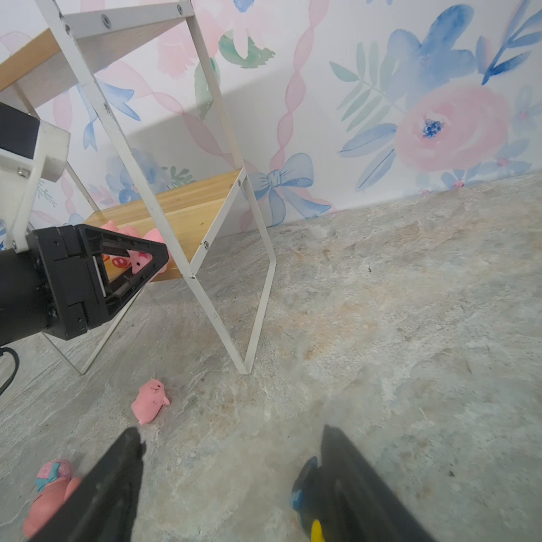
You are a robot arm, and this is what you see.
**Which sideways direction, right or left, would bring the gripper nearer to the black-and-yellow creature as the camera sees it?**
right

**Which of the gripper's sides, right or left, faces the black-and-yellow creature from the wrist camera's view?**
right

